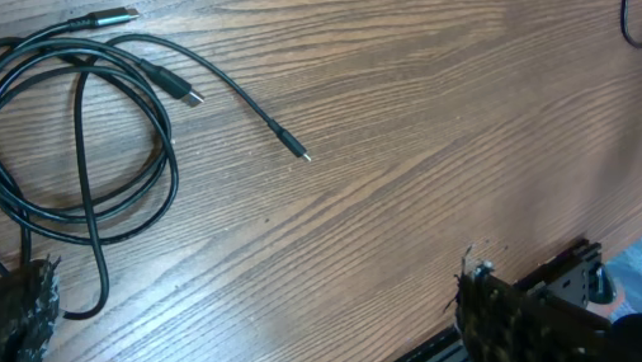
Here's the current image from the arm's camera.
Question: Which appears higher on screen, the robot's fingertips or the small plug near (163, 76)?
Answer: the small plug near (163, 76)

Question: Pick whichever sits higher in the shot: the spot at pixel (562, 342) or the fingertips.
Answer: the fingertips

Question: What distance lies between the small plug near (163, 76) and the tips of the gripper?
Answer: around 204mm

